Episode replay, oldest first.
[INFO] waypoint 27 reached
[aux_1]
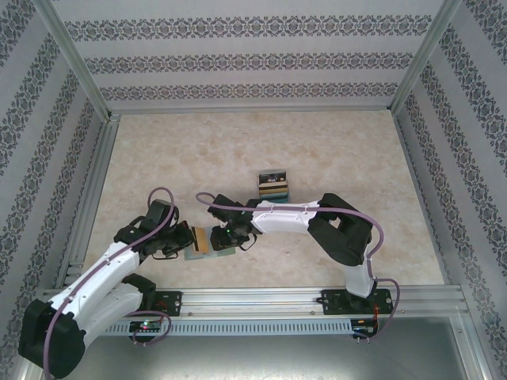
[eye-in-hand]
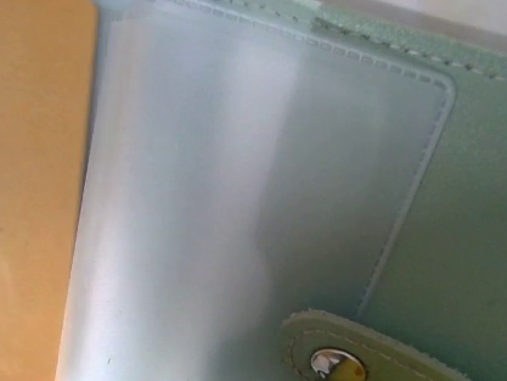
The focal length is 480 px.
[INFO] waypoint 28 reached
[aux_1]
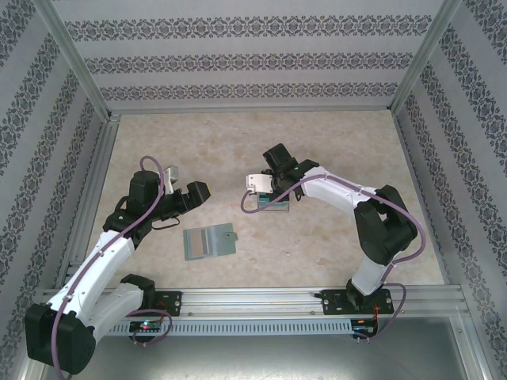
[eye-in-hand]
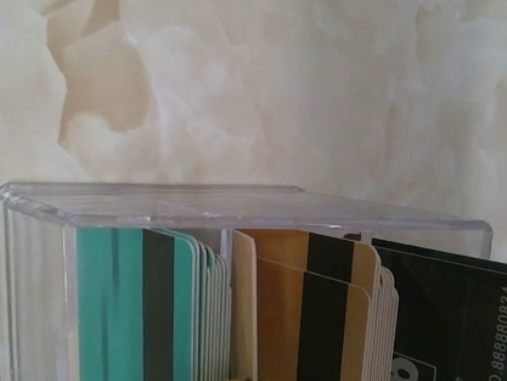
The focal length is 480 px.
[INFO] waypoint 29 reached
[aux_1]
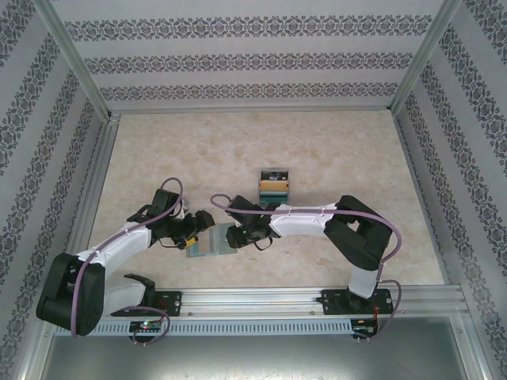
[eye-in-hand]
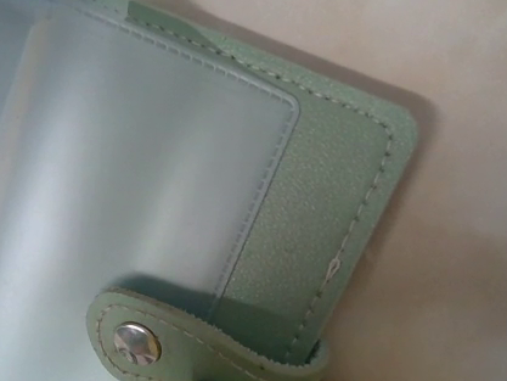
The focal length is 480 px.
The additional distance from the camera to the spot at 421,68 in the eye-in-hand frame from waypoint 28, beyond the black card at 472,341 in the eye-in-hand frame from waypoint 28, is 2.9 inches.
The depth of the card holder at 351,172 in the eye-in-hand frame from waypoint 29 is 3.2 inches.
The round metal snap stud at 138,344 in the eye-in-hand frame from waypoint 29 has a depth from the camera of 3.5 inches.
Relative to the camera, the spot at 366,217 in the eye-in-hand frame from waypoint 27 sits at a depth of 3.0 inches.
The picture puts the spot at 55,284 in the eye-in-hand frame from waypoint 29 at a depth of 3.8 inches.
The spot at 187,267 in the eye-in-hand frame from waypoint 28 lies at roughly 3.8 inches from the camera.
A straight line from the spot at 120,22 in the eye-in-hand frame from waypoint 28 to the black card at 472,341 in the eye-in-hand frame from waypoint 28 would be 5.0 inches long.
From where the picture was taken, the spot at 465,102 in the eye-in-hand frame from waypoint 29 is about 3.0 inches away.
